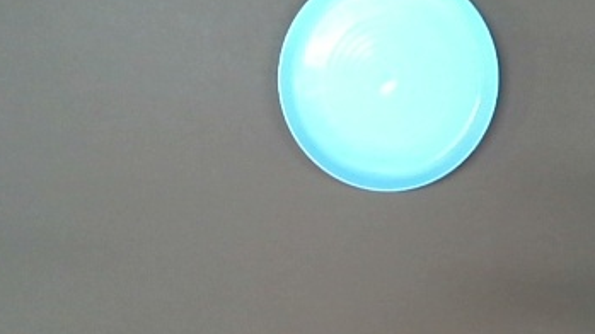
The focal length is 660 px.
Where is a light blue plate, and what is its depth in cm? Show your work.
Position in the image: (389, 74)
Edges: (309, 0), (466, 157)
Size in the image = √((466 − 309)² + (157 − 0)²) = 222 px
Actual size ≈ 18.7 cm
Distance from the camera = focal length × actual size ÷ size in the image = 660 × 18.7 ÷ 222 = 55.6 cm
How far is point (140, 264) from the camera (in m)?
0.623
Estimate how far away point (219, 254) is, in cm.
61.6
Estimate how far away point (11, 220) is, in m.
0.624
